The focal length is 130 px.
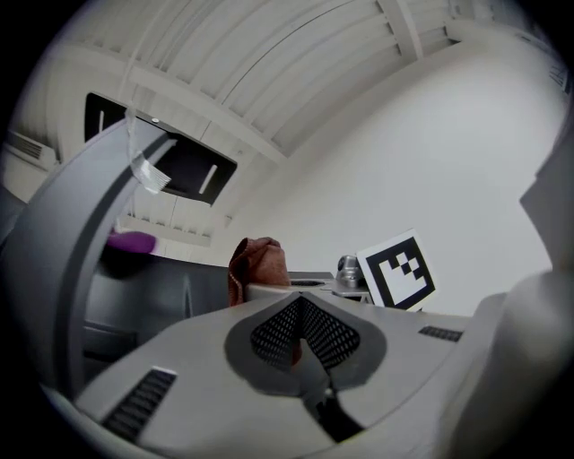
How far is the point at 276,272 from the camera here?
0.158 meters

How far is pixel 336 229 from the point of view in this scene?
2.359ft

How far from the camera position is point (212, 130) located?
0.911 metres

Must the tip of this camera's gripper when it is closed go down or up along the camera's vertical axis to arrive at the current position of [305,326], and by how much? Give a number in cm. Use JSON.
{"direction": "down", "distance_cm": 2.7}

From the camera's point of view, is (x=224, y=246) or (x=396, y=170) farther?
(x=224, y=246)

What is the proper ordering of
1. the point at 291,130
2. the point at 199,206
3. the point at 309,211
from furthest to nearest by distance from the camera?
1. the point at 199,206
2. the point at 291,130
3. the point at 309,211

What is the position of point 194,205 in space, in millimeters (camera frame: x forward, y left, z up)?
(1489, 1241, 282)

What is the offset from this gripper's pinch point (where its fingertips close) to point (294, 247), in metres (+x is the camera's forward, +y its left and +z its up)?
(0.764, -0.009, -0.077)

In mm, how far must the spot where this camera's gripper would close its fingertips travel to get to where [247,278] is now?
72

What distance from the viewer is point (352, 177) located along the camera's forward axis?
0.719 metres

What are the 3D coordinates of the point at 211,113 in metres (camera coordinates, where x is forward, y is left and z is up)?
(0.712, 0.581, 0.826)

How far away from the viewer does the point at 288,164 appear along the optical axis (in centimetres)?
112.9

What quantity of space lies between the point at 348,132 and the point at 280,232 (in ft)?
2.901

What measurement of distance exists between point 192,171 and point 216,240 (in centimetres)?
188.0

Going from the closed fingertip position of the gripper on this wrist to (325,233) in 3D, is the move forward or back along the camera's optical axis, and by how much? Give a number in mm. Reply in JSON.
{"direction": "forward", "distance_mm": 649}

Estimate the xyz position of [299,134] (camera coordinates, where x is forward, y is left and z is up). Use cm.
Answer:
(114.6, -6.7, 90.3)

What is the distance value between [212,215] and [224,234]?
356 millimetres

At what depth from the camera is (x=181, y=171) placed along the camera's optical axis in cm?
17.3

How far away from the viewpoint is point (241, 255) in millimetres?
142

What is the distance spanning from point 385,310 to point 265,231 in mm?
1076

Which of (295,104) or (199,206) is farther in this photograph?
(199,206)

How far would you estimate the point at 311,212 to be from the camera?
33.64 inches

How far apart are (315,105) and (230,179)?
112.1 cm

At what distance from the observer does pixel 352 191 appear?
70.3cm

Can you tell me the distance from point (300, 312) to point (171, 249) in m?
2.691

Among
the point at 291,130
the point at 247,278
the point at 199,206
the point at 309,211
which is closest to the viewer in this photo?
the point at 247,278

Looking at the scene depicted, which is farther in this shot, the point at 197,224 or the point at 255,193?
the point at 197,224
